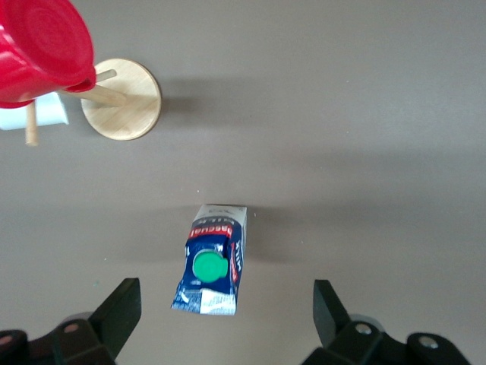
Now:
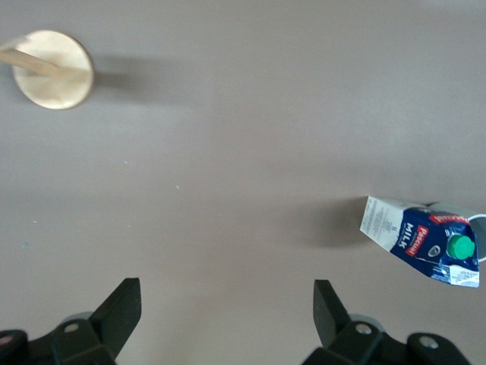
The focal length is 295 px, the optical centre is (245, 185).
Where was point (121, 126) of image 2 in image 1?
[190, 152]
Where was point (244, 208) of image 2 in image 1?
[326, 232]
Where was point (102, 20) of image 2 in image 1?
[168, 43]
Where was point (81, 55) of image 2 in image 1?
[149, 81]
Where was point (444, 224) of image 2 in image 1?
out of view
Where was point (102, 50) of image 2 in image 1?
[169, 74]
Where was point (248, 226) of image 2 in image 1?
[330, 250]
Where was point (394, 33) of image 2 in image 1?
out of view
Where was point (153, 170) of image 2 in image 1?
[226, 197]
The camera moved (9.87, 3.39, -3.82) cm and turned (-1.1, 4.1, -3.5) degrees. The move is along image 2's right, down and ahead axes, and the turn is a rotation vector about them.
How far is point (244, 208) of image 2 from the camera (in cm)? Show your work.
Same point in image 1: (326, 232)
Lens distortion: small
With the camera's turn undone = (326, 232) rotated by (1.1, -4.1, 3.5) degrees = (301, 230)
Shift in x = 301 - 244 = 57 px
Pixels from centre = 301 - 245 = 56 px
Depth = (focal length * move right - pixels from centre * move ahead) / shift = (295 * 9.87 - 56 * (-3.82)) / 57 = (2911.65 - (-213.92)) / 57 = 3125.57 / 57 = 54.8 cm
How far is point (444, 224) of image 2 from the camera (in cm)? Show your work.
Same point in image 1: out of view, so can't triangulate
Depth by eye: about 39.0 cm
